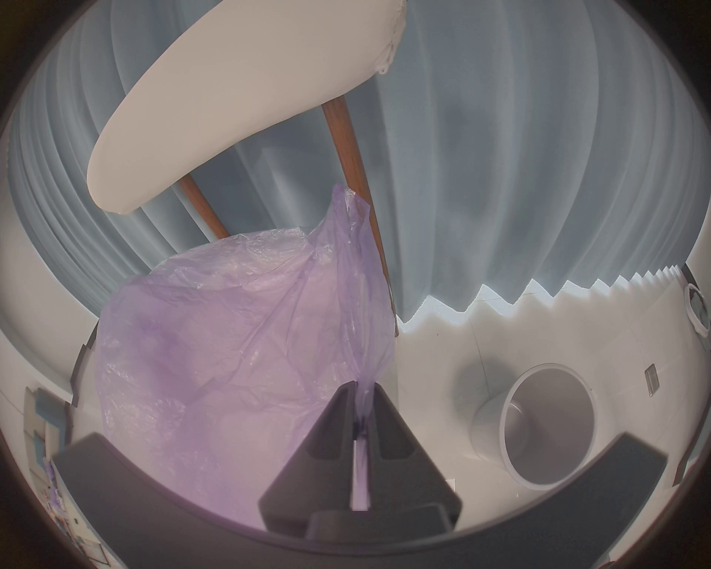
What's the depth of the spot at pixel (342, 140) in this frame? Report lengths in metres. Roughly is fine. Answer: About 0.20 metres
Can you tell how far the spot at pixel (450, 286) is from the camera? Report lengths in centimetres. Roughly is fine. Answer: About 57 centimetres
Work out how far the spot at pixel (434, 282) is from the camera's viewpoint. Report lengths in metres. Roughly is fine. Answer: About 0.59 metres
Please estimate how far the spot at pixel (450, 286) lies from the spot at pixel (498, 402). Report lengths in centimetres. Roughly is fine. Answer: About 36 centimetres
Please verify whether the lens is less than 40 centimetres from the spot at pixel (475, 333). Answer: No
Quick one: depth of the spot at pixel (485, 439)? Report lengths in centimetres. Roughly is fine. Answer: About 28 centimetres
